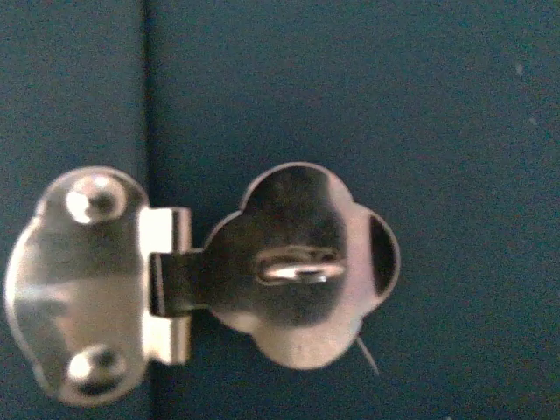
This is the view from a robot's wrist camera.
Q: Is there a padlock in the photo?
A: No, there isn't one.
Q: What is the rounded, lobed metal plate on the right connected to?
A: It is joined by a hinge to another metal plate on its left.
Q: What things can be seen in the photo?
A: A shiny metal hasp and a dark blue-green surface.
